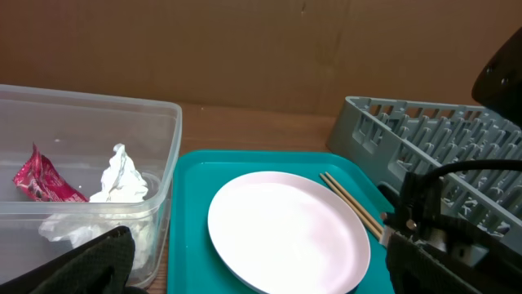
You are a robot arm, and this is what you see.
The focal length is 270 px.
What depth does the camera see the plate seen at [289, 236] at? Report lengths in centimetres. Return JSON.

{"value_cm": 31.1}

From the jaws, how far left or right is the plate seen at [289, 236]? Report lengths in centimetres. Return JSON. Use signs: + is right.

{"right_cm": 3.3}

